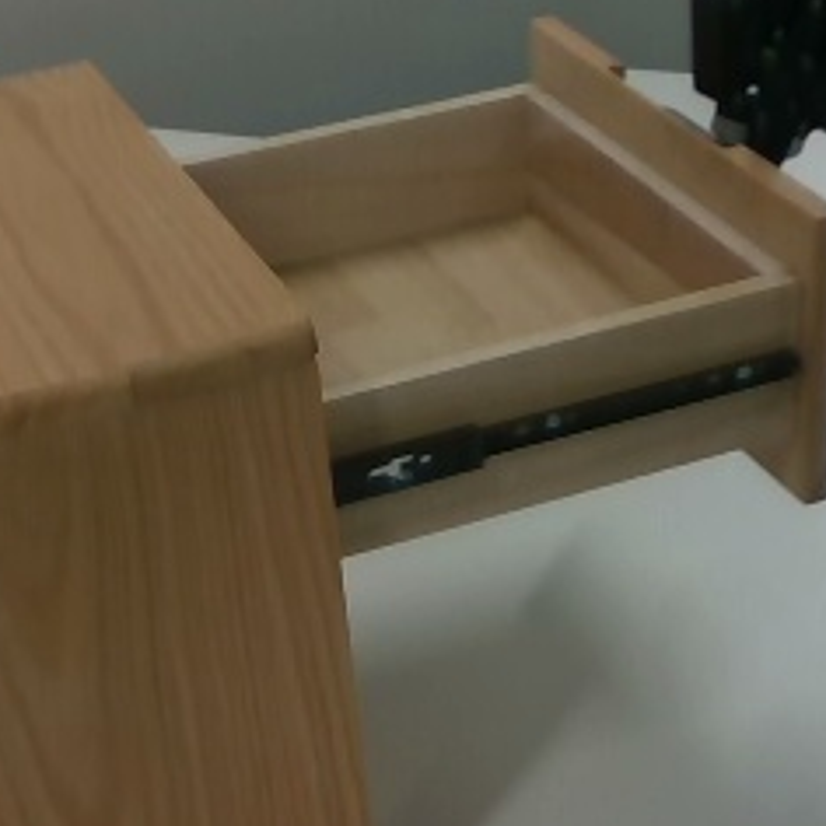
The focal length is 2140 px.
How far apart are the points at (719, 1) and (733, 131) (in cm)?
7.0
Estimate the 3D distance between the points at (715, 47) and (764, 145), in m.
0.070
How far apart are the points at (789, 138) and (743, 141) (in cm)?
2.7
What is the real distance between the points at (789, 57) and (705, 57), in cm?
4.1
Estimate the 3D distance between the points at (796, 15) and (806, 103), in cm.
4.9
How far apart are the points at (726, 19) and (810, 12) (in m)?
0.045
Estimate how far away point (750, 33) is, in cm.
105.5
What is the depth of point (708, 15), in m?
1.024
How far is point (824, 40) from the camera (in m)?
1.051
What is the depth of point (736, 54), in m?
1.027
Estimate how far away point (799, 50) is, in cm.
103.9
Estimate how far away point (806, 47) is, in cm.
104.8
